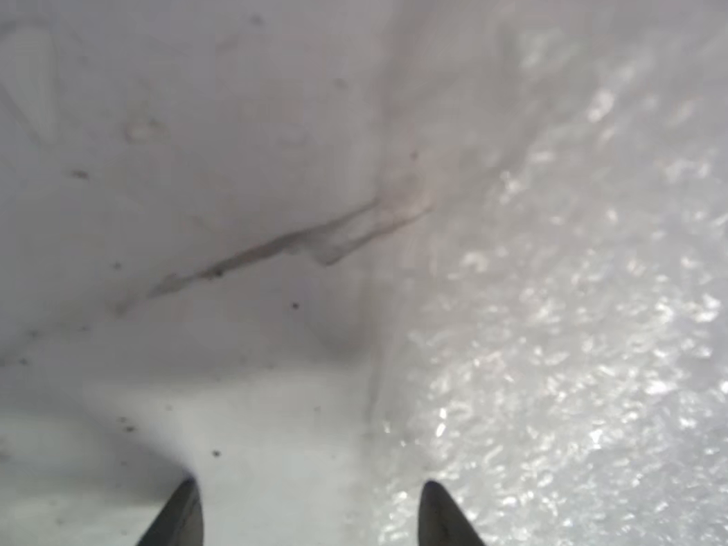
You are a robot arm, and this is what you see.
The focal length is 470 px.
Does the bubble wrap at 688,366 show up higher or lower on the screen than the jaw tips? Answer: higher
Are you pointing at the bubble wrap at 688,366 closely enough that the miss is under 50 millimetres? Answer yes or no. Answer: no
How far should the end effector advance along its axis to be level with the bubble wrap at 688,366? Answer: 1.7 centimetres
